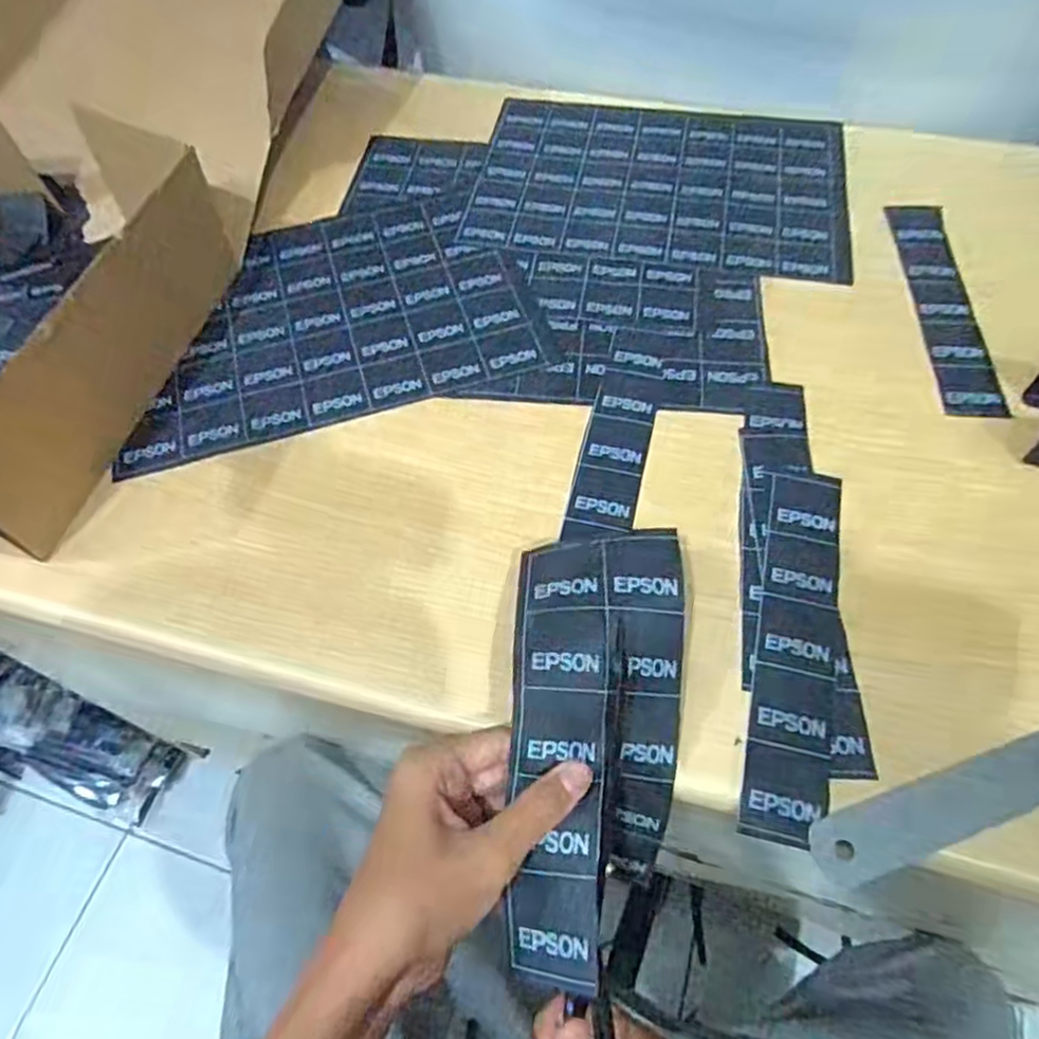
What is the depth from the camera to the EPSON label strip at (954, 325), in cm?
49.8
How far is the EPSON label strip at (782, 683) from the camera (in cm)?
37.3
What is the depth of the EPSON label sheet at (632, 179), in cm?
57.9
